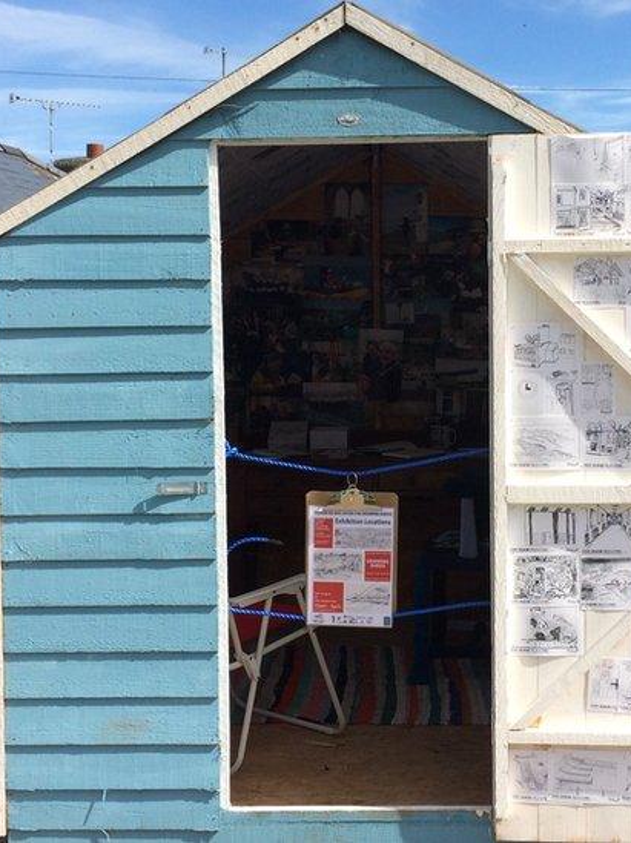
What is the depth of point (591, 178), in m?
4.184
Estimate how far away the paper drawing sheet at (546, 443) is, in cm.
423.8
